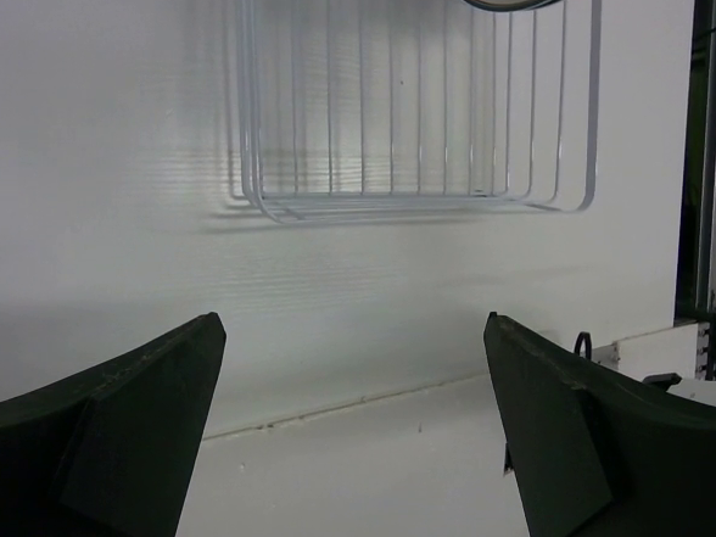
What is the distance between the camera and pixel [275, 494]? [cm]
The depth of pixel [275, 494] is 42.7 cm.
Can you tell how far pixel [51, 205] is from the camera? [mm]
Relative to the camera, pixel [51, 205] sits at a depth of 333 mm.
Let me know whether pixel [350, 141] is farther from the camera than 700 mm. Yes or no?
No
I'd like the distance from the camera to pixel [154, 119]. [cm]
In camera coordinates, pixel [154, 119] has a depth of 35.6 cm.
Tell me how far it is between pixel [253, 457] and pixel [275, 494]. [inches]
The direct distance between pixel [253, 457] and pixel [275, 494] works out to 1.7 in.
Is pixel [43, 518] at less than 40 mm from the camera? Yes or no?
No
